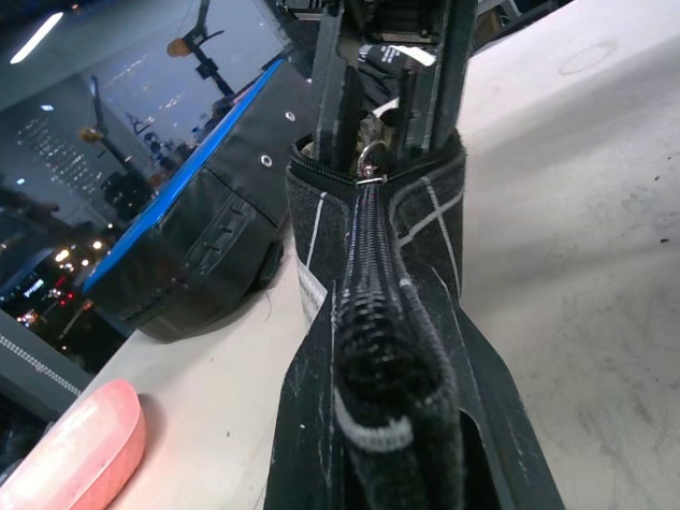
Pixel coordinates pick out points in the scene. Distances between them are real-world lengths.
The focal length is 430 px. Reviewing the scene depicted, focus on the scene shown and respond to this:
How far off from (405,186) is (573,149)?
225 millimetres

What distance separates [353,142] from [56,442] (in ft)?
1.275

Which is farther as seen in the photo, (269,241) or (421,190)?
(269,241)

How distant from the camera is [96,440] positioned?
0.354 m

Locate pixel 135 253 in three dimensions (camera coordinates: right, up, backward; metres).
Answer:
(-0.173, 0.001, -0.361)

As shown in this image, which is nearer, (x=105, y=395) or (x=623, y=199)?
(x=623, y=199)

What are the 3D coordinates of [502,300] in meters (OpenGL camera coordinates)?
(0.080, -0.022, -0.210)

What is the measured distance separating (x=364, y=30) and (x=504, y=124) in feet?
0.869

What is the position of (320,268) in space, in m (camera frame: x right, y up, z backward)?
(-0.005, -0.004, -0.115)

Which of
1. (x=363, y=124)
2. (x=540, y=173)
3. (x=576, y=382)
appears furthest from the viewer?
(x=540, y=173)

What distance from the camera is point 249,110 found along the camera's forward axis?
458mm

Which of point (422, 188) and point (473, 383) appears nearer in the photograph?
point (473, 383)

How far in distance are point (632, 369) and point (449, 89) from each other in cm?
11.6

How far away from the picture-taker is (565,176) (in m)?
0.256

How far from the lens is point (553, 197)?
0.815 feet

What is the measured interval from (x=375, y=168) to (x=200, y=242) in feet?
0.946

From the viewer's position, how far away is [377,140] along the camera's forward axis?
0.117m

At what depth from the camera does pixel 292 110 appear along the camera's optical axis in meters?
0.504

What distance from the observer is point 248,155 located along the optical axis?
428mm

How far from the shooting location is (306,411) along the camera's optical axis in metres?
0.063

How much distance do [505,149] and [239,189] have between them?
23.5 cm

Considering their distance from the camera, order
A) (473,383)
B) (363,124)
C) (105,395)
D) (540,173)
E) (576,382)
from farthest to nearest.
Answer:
(105,395), (540,173), (576,382), (363,124), (473,383)

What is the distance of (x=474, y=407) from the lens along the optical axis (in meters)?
0.062
